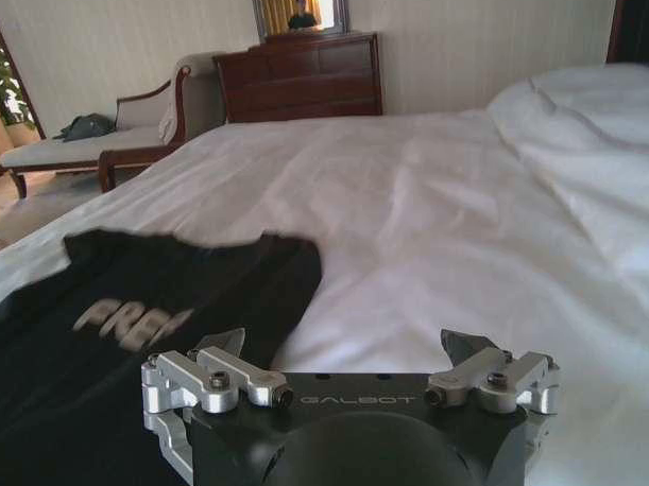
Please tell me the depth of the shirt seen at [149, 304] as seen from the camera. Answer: 20.8 in
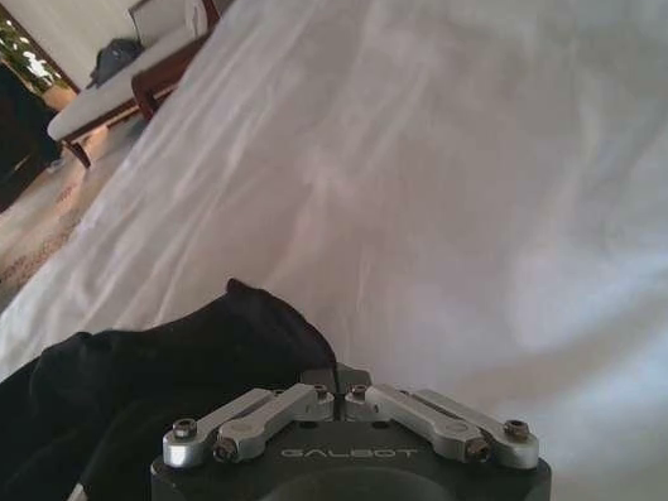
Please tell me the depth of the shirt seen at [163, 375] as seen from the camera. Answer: 11.3 in
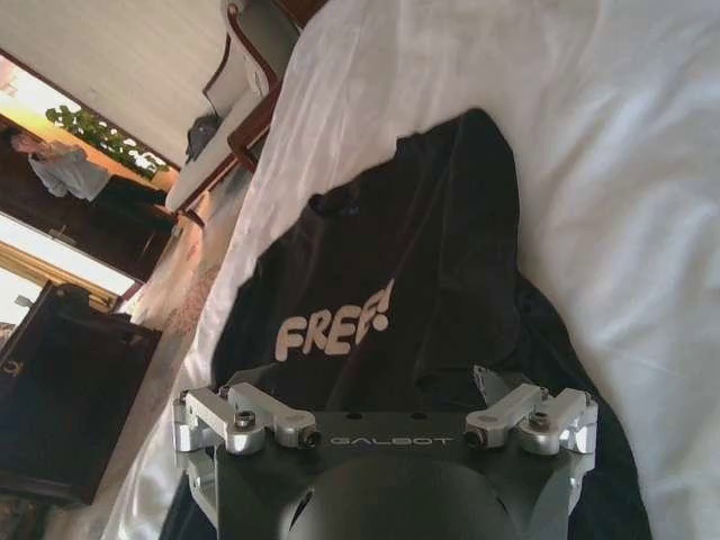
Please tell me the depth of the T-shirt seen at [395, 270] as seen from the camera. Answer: 16.4 in
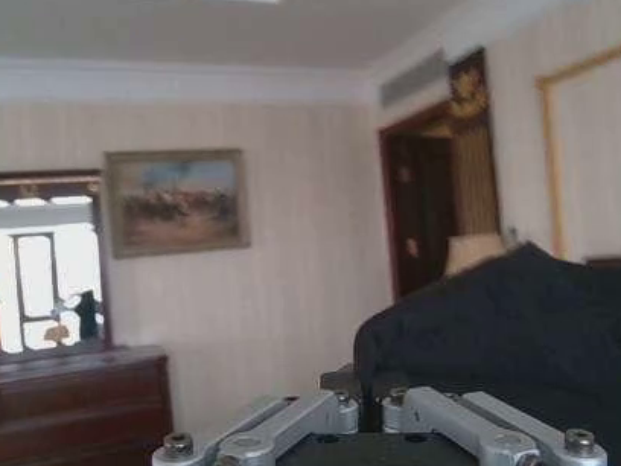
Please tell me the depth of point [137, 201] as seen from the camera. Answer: 132.9 in
